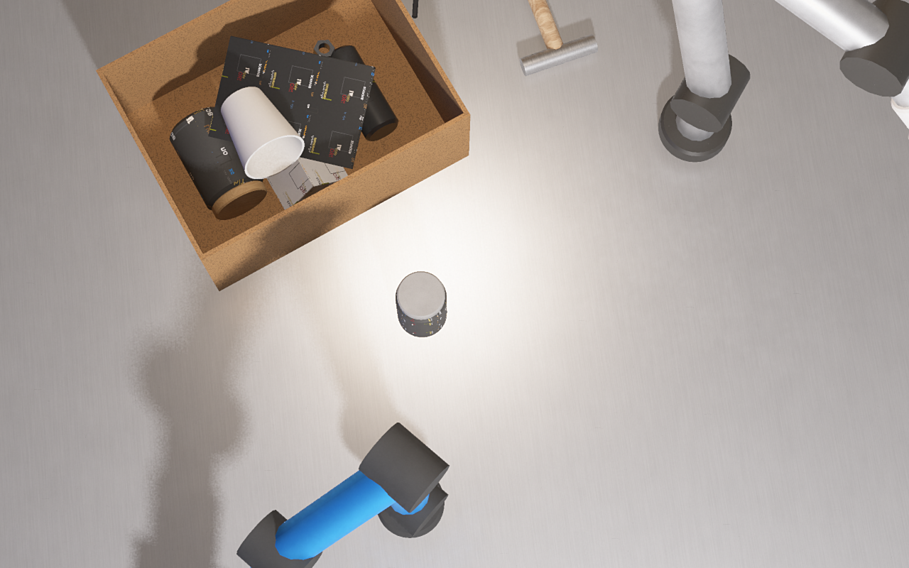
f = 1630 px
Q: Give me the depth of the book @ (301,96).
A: Roughly 7.2 ft.
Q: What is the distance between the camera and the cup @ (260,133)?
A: Roughly 6.9 ft.
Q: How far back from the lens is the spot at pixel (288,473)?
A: Roughly 7.2 ft.
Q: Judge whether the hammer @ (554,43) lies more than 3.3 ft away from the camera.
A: Yes.
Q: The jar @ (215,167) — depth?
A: Roughly 7.3 ft.
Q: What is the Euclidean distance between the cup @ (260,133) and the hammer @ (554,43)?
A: Roughly 1.6 ft.
